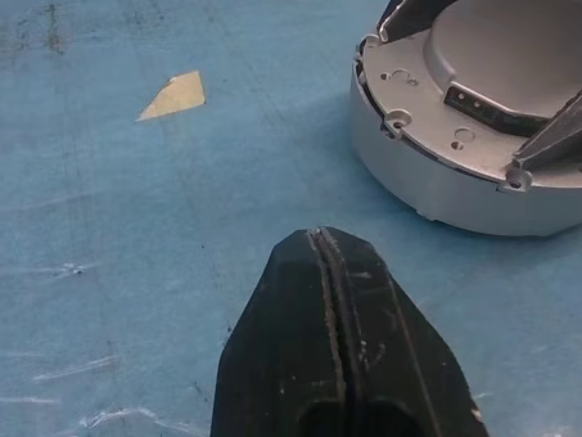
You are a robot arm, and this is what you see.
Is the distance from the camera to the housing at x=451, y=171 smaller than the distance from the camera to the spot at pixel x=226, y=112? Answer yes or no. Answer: yes
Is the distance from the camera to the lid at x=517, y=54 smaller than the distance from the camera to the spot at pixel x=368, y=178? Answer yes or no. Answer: yes
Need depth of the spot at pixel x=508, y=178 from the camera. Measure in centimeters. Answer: 13.8 centimeters
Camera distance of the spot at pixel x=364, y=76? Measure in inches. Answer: 6.3 inches
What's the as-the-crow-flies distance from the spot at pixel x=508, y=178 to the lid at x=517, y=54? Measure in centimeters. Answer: 4.0 centimeters
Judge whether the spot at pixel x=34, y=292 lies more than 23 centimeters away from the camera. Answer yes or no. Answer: no
